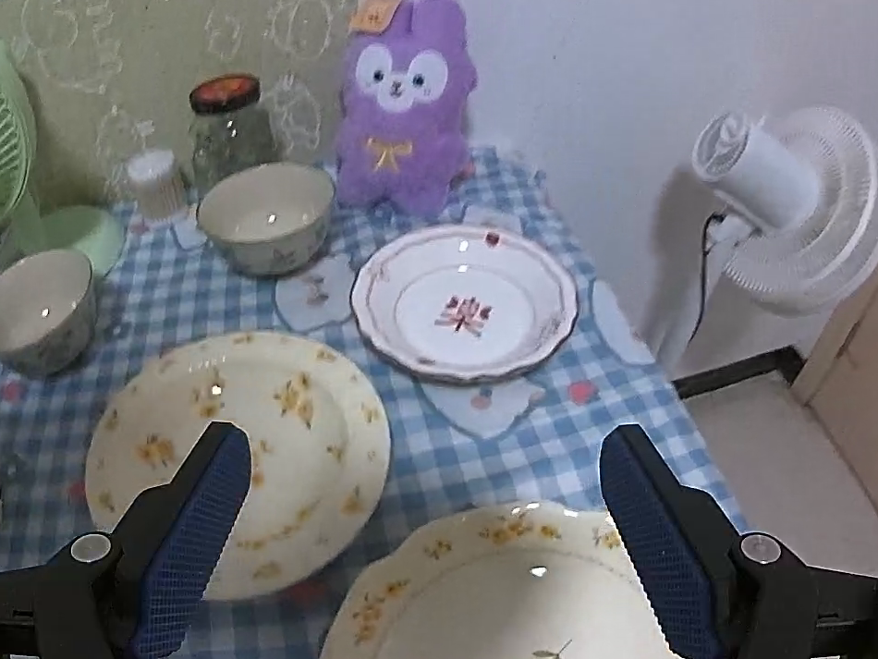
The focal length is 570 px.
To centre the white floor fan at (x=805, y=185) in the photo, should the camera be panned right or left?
right
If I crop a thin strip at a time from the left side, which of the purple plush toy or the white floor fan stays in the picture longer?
the white floor fan
